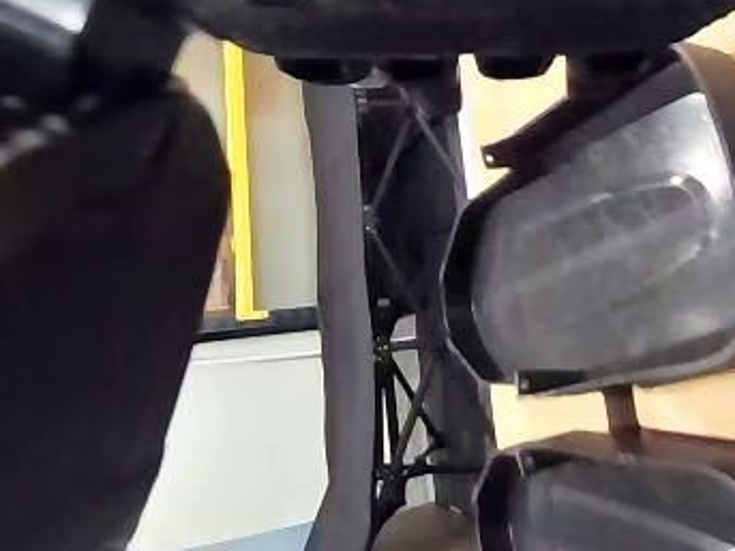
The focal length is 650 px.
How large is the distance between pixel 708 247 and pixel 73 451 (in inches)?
10.11

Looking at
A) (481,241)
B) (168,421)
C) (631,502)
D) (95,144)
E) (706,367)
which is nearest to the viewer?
(95,144)

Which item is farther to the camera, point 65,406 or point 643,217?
point 643,217

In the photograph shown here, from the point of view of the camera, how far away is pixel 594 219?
12.74 inches

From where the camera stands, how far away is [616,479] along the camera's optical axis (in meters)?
0.33

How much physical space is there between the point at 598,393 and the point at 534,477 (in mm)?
83

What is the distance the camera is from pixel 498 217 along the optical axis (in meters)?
0.42

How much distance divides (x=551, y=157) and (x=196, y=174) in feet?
1.05

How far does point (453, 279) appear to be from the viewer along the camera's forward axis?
47.0 centimetres

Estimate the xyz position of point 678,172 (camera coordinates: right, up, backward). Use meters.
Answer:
(0.135, 0.043, -0.268)

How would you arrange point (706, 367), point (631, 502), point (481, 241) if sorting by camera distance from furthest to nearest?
point (481, 241)
point (631, 502)
point (706, 367)

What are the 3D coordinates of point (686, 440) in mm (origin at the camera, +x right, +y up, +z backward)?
(148, -77, -297)

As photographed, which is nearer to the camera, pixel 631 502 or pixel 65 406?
pixel 65 406

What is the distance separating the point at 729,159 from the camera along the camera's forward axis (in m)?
0.23

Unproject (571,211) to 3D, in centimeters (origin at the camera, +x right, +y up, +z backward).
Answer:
(11.1, 3.3, -34.1)

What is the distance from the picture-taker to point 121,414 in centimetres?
6.9

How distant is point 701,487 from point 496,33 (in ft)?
0.89

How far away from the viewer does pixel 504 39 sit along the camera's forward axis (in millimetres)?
66

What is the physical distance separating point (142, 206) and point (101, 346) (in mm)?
14

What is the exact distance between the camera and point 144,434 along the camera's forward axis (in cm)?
7.4

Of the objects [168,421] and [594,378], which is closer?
[168,421]

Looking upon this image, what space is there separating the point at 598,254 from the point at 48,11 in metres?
0.31

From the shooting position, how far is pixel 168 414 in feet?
0.26
